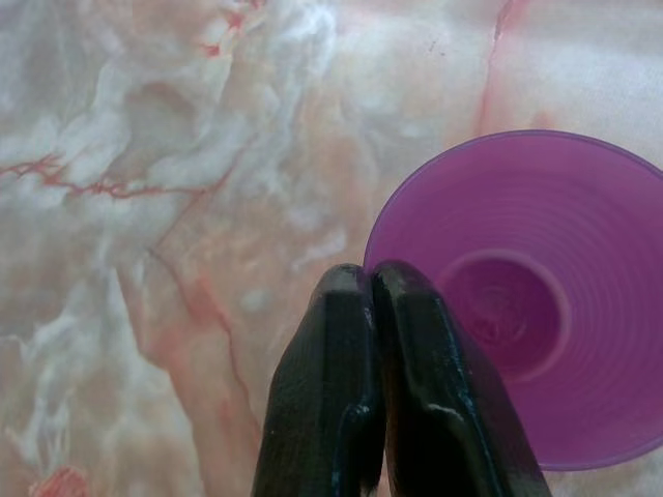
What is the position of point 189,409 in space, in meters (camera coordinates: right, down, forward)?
(-0.068, 0.077, 0.199)

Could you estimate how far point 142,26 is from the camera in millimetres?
274

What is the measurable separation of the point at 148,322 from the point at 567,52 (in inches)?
9.36

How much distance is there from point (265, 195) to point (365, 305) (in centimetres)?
15.0

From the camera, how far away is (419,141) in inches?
7.66

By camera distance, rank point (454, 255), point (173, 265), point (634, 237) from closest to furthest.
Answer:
1. point (634, 237)
2. point (454, 255)
3. point (173, 265)

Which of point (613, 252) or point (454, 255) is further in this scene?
point (454, 255)

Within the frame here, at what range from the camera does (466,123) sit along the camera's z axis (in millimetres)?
190

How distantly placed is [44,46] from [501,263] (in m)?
0.346

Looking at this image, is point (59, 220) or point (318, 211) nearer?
point (318, 211)

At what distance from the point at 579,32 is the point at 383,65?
0.088 metres

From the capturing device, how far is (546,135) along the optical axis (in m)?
0.111

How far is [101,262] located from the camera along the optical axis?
238 millimetres

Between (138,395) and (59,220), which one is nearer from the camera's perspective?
(138,395)

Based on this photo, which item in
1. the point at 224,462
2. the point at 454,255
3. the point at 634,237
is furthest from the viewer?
the point at 224,462

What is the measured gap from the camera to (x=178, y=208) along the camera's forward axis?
0.229 metres

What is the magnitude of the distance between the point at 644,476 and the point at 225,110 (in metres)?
0.244

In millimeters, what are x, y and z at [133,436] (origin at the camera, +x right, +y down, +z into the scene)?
(-97, 93, 206)

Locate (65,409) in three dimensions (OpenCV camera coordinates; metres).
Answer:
(-0.141, 0.086, 0.223)

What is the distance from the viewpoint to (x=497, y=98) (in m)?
0.189

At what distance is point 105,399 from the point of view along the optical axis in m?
0.216

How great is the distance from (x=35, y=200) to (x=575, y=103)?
310 mm

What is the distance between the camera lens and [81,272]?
0.241m
